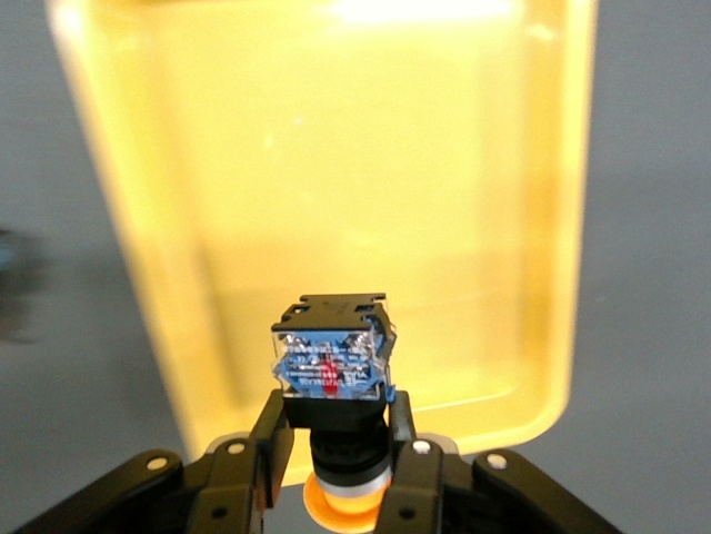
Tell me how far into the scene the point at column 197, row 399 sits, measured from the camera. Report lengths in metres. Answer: 0.280 m
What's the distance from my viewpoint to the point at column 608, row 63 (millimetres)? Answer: 265 mm
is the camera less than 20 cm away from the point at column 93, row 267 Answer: no
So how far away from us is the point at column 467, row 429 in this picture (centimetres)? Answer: 32.3 cm
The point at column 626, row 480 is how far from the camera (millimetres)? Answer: 392 mm
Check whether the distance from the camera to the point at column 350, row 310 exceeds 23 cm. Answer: no
